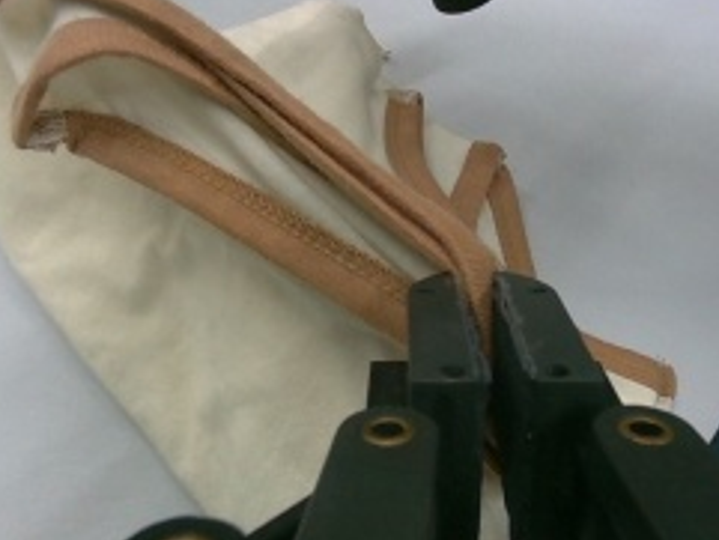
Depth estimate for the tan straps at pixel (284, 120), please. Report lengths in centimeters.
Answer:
13.6 cm
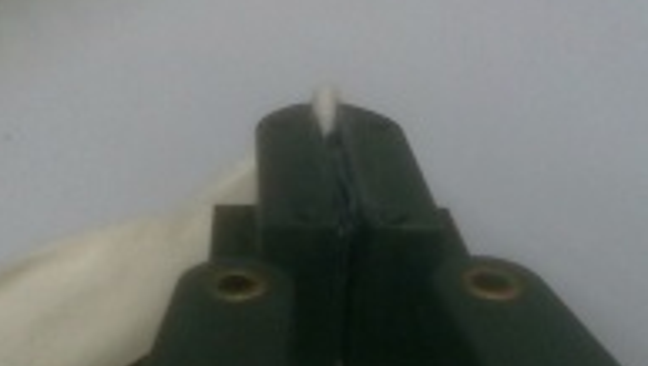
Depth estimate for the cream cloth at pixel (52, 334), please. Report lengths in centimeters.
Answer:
17.4 cm
